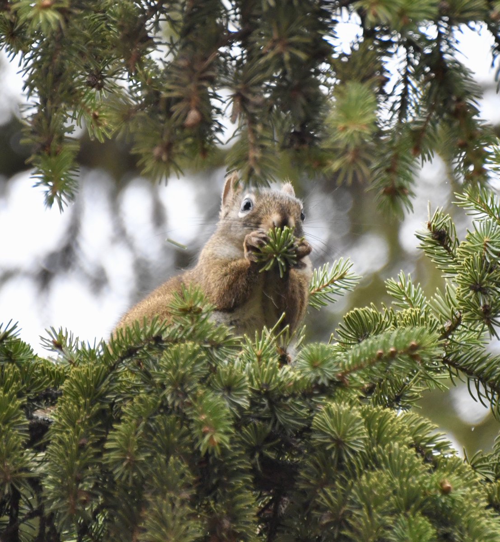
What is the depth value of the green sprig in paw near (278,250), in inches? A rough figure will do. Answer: 19 in.
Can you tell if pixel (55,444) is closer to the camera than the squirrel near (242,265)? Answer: Yes.
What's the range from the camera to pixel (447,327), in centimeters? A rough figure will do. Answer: 49 cm.
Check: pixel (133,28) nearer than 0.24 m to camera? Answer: No.
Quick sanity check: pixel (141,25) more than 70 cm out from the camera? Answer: No.
